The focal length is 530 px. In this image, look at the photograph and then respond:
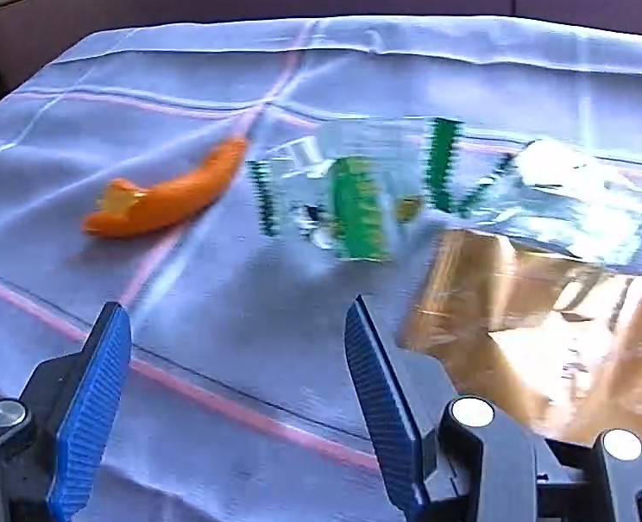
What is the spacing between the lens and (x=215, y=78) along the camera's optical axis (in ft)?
1.011

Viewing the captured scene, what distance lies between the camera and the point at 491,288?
167mm

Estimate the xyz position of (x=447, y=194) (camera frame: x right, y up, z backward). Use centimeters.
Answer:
(4.7, 2.3, -19.2)

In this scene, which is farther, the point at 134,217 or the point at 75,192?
the point at 75,192

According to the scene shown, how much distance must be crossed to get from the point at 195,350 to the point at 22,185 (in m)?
0.170

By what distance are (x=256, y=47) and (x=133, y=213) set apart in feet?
0.512

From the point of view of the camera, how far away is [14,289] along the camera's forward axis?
220 millimetres

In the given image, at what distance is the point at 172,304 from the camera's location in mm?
204

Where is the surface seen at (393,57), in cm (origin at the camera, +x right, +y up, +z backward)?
(4.4, 11.4, -28.4)

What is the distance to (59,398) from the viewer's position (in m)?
0.081

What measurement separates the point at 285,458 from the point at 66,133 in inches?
9.82

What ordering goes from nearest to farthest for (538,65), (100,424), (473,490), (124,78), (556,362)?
(473,490)
(100,424)
(556,362)
(538,65)
(124,78)

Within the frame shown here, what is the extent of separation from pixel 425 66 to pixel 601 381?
200 millimetres

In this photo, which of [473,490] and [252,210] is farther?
[252,210]

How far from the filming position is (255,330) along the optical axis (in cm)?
19.2

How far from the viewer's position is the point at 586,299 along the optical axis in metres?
0.159

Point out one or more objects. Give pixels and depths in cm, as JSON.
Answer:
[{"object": "shiny copper-coloured wrapper", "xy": [576, 346], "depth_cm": 14.8}, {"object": "orange peel", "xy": [163, 201], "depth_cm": 22.4}, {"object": "silvery wrapper", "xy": [576, 208], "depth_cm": 18.5}]

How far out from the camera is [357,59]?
28.8 centimetres
